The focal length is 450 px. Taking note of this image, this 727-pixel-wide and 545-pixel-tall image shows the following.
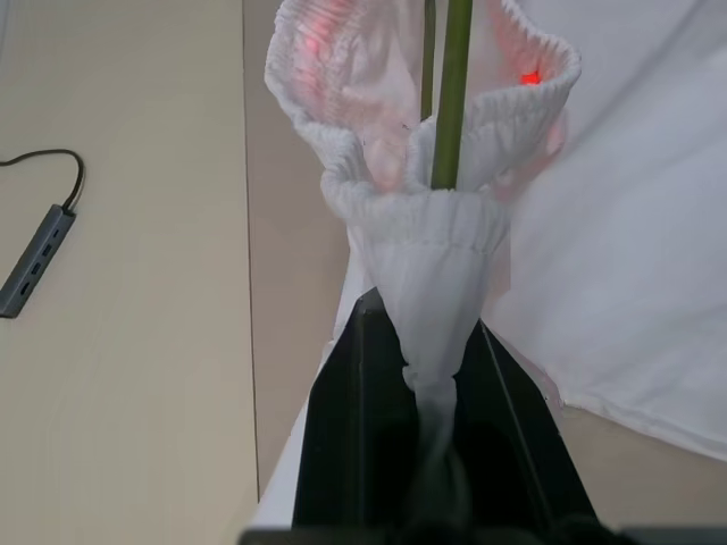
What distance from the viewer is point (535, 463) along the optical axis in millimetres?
59

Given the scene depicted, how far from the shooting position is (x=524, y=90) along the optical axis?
0.278 ft

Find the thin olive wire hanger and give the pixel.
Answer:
(451,102)

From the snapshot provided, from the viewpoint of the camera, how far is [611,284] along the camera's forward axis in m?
0.226

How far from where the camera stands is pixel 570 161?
0.254 metres

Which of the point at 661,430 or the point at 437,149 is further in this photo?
the point at 661,430

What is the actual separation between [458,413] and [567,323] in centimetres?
18.8

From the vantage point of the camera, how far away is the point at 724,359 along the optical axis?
0.200m

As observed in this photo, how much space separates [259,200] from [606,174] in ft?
0.747

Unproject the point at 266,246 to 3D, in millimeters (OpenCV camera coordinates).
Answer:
(-67, -20, 315)

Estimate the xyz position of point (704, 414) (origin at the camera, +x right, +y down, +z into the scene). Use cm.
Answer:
(15.1, 6.2, 19.4)

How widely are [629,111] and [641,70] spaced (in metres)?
0.026

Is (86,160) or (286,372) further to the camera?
(86,160)

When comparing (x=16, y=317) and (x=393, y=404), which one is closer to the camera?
(x=393, y=404)

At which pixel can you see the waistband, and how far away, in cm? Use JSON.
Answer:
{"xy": [433, 244], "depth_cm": 6.0}

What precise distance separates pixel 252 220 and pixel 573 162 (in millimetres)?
216

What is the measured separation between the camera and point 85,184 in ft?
1.414

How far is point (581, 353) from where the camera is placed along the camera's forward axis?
218 mm

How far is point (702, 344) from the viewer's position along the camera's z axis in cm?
20.5
